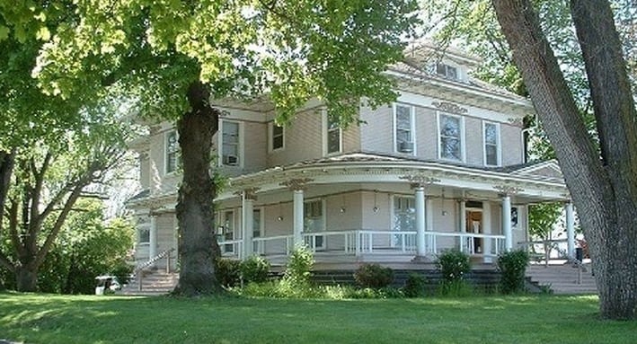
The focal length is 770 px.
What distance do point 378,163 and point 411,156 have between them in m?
4.00

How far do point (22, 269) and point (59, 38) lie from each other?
75.1 feet

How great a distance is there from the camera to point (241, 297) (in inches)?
773

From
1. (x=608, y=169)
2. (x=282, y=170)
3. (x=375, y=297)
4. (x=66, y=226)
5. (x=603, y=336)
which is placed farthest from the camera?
(x=66, y=226)

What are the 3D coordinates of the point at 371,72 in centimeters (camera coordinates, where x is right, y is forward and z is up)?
(138, 2009, 260)

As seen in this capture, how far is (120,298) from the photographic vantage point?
21.5 meters

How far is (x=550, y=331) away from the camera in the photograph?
11.1 metres

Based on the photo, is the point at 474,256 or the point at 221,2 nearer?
the point at 221,2

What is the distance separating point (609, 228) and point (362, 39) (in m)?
9.64

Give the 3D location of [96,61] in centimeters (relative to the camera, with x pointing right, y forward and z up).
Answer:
(-501, 1739, 249)

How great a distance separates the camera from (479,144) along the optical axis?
30688mm

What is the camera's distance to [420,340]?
10203 mm

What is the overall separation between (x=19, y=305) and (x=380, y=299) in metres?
9.13

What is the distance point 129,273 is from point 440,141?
51.9 ft

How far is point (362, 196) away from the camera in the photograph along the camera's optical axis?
1063 inches

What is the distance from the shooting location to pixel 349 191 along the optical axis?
27406mm

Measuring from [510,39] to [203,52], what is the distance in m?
6.46

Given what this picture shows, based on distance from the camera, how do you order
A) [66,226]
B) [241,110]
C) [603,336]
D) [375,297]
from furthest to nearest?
[66,226], [241,110], [375,297], [603,336]

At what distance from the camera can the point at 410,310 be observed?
15.8 metres

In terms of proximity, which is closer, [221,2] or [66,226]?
[221,2]

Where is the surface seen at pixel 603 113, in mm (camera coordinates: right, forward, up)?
(4596, 12438, 942)

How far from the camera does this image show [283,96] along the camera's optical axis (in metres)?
18.8

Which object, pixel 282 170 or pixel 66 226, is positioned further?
pixel 66 226
